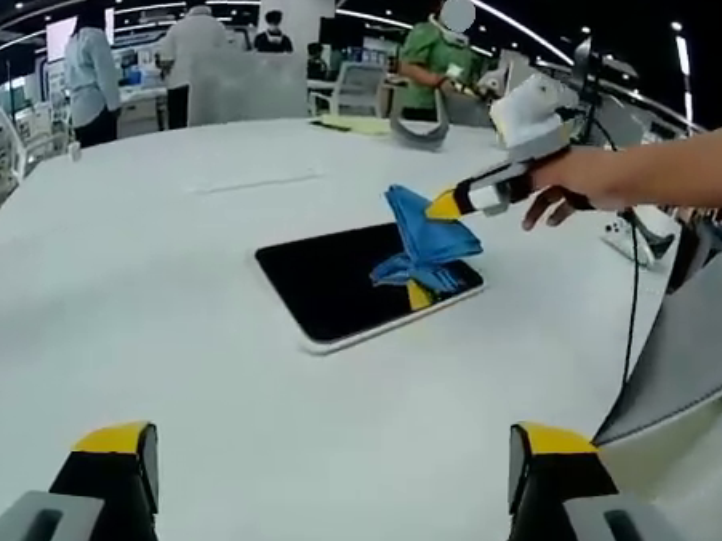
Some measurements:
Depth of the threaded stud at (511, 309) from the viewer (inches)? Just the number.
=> Not found.
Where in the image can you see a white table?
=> (112, 304)
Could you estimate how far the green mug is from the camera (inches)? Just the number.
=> Can't see any green mug.
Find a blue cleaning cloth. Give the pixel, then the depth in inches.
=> (426, 248), 15.4 inches
